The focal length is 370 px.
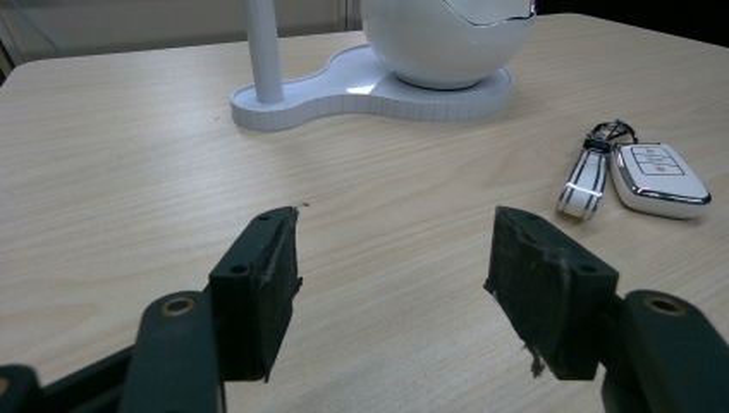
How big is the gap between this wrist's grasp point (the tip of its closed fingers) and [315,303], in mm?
59

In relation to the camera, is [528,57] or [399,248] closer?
[399,248]

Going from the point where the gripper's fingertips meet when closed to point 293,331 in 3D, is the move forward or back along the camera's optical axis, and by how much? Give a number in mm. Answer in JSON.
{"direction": "forward", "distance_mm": 29}

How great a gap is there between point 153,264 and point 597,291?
0.549 feet

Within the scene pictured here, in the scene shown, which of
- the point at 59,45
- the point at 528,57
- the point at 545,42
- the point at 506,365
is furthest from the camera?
the point at 59,45

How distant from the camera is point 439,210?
0.205 metres

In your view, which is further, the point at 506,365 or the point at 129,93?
the point at 129,93

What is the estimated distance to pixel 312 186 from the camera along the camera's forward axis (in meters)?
0.218

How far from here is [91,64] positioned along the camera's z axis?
1.185 feet

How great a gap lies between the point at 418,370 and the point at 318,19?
63.34 inches

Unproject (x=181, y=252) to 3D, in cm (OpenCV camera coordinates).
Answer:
(-8.5, 2.1, 17.2)

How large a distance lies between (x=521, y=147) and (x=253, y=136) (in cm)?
19.0

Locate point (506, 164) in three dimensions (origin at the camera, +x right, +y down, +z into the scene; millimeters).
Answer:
(94, -28, 247)

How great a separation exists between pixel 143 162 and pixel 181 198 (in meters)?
0.050

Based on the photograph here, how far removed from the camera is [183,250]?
0.172 meters

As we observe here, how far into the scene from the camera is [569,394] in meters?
0.128

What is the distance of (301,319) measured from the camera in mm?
147

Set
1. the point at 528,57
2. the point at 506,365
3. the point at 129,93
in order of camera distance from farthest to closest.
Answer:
the point at 528,57 > the point at 129,93 > the point at 506,365

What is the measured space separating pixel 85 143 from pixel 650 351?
0.986ft

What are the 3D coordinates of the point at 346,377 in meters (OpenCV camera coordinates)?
(-0.006, 0.059, 0.129)

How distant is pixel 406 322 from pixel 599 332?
86 millimetres

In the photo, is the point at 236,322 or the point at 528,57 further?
the point at 528,57

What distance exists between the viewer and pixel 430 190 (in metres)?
0.221

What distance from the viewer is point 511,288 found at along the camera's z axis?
0.091 m

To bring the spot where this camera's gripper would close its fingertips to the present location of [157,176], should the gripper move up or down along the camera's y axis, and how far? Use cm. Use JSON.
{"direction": "up", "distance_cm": 2.5}

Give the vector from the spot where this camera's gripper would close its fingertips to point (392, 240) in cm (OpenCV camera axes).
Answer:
(0.4, 0.9, 7.2)

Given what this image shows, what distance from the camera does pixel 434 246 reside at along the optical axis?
0.184 m
